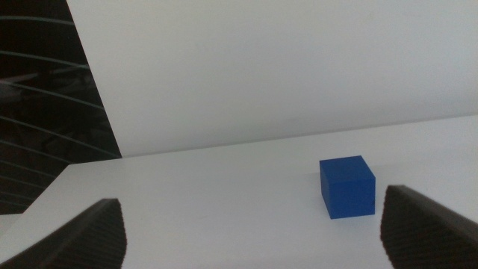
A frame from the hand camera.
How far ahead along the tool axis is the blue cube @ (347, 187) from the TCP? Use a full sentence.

For the fingertips to be even with the blue cube @ (347, 187), the arm must advance 22.5 centimeters.

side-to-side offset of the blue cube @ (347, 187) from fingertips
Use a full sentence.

Centering the tool tip on the blue cube @ (347, 187) calls for a sideways translation of 11.5 centimeters right.

